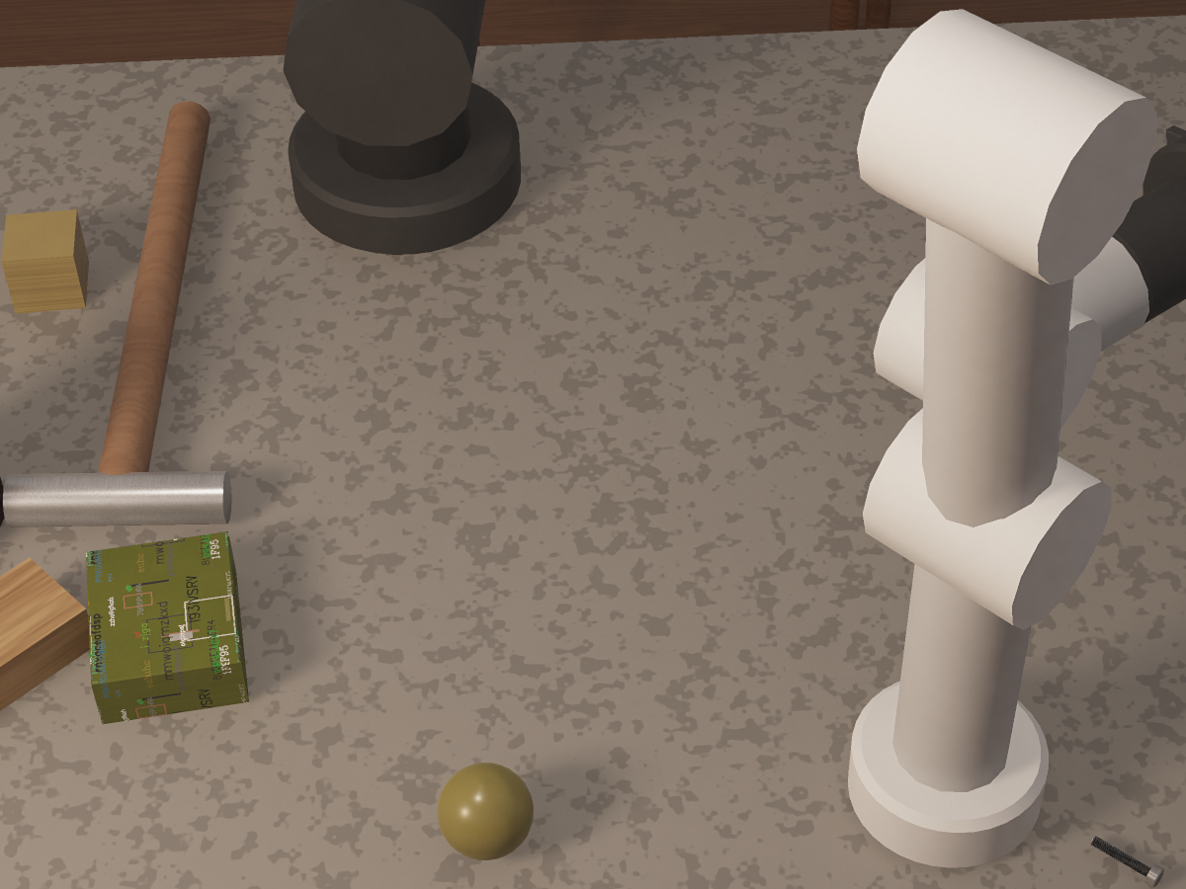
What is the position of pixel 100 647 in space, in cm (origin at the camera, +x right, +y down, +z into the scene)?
(-23.0, 9.5, 109.1)

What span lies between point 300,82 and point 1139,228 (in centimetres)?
46.8

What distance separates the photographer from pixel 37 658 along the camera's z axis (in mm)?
1105

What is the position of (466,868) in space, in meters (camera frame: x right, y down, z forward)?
(-0.056, 0.189, 1.040)

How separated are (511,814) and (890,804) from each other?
165mm

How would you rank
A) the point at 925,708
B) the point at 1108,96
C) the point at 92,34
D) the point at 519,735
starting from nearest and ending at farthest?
1. the point at 1108,96
2. the point at 925,708
3. the point at 519,735
4. the point at 92,34

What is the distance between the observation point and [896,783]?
1.025 meters

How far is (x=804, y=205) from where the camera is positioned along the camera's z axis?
134.8 centimetres

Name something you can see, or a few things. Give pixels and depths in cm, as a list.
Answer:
- cube (45,261): 127.2 cm
- hammer (140,378): 122.4 cm

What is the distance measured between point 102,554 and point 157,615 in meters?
0.050

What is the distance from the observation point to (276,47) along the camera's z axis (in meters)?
2.689

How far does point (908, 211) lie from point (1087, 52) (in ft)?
0.632

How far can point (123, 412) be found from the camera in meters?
1.206

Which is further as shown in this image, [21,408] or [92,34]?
[92,34]

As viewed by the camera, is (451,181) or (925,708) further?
(451,181)

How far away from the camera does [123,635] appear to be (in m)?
1.095

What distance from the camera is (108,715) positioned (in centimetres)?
109.4

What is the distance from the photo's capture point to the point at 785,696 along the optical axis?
3.619 ft
